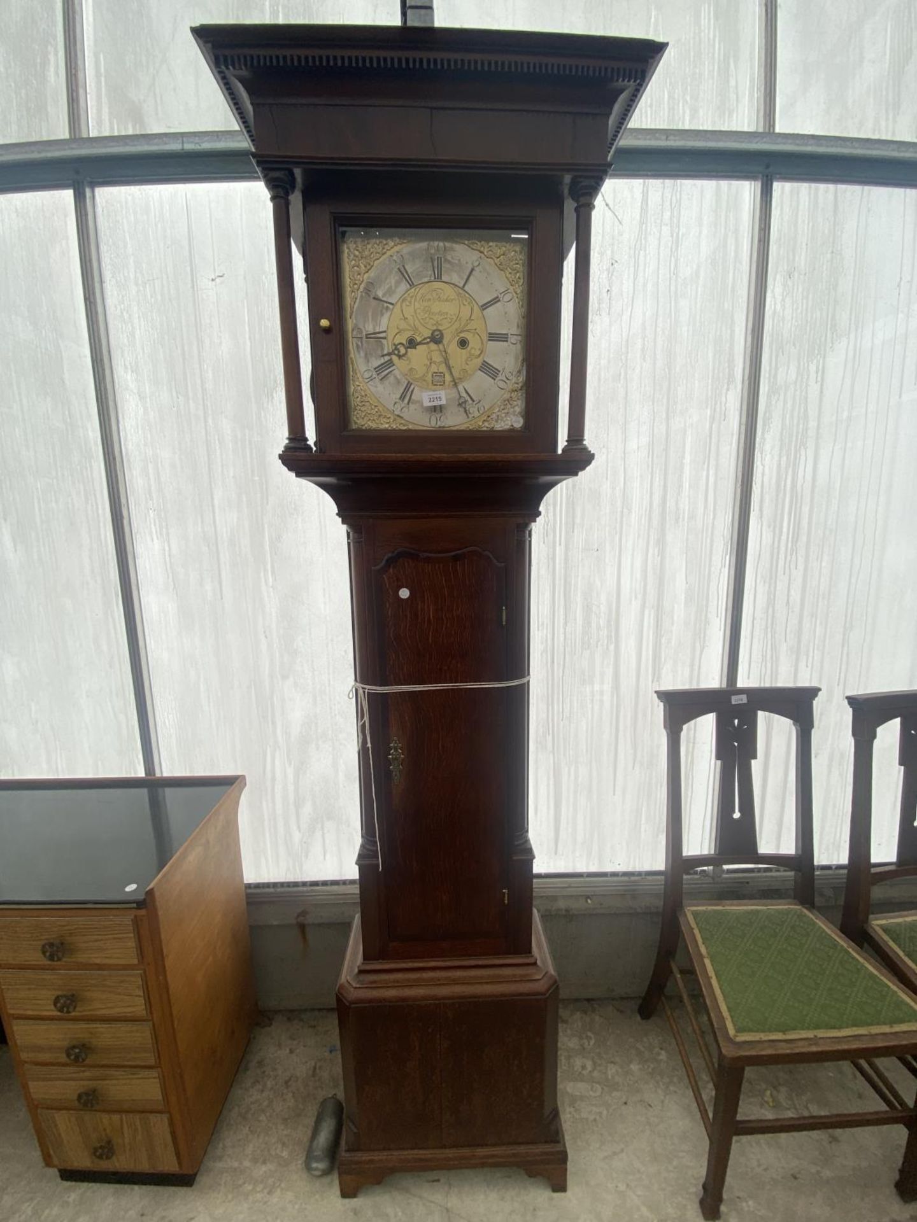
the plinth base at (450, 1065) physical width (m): 0.5
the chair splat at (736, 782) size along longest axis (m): 0.3
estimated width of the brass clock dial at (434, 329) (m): 0.3
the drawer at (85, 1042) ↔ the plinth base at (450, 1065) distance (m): 0.7
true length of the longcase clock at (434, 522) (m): 1.9
